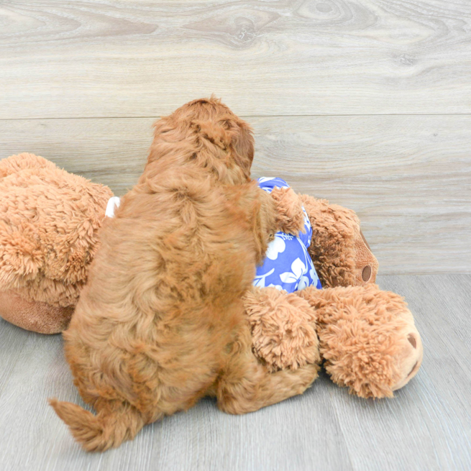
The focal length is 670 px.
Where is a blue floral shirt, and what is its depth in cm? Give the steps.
Location: (286, 254)
Opposite edges: (277, 178), (290, 292)
Size in pixels = sqrt((290 - 277)^2 + (292 - 178)^2) = 115 px
Real size ≈ 9.9 cm
Depth = focal length * real size / size in pixels = 670 * 9.9 / 115 = 57.7 cm
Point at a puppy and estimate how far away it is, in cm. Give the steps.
Location: (177, 287)
Opposite edges: (116, 446), (223, 106)
Size in pixels = sqrt((223 - 116)^2 + (446 - 106)^2) = 356 px
Real size ≈ 26.9 cm
Depth = focal length * real size / size in pixels = 670 * 26.9 / 356 = 50.6 cm
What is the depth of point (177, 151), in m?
0.536
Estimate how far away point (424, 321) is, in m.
0.655
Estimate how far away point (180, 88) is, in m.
0.651
